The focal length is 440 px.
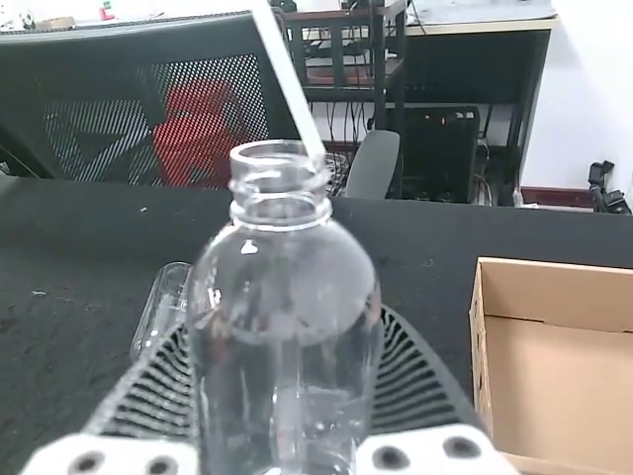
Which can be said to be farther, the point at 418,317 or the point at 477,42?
the point at 477,42

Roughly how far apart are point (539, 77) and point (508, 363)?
1.355 m

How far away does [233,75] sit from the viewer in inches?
21.69

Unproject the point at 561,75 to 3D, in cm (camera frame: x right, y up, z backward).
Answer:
(71.6, 49.2, -136.0)

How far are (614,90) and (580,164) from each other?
250 millimetres

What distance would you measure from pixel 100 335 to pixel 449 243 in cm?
29.7

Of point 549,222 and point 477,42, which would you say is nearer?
point 549,222

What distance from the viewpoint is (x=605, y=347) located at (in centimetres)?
30.8

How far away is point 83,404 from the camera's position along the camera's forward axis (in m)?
0.297

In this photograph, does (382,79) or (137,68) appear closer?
(137,68)

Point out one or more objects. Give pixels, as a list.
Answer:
- clear bottle (283,316)

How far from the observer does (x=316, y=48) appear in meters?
1.412

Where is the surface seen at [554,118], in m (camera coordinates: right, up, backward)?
(0.727, 0.380, -1.423)

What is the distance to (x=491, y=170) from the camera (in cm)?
176.3

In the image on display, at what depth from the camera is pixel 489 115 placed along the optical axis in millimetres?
1655

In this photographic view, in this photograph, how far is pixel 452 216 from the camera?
430mm

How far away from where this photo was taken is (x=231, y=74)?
0.550 meters

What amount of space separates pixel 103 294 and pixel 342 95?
3.522 ft
